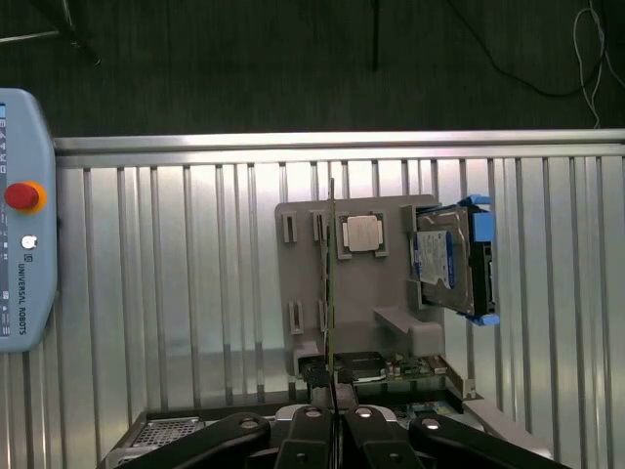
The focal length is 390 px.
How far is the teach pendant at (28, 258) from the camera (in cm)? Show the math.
Real span ~ 28.9 cm
Opposite edges: (28, 93), (28, 349)
Span in the image = 349 - 93 = 256 px
Depth = focal length * real span / span in the image = 390 * 28.9 / 256 = 44.0 cm
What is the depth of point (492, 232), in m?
0.348
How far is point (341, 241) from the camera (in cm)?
47.8
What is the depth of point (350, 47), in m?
1.371
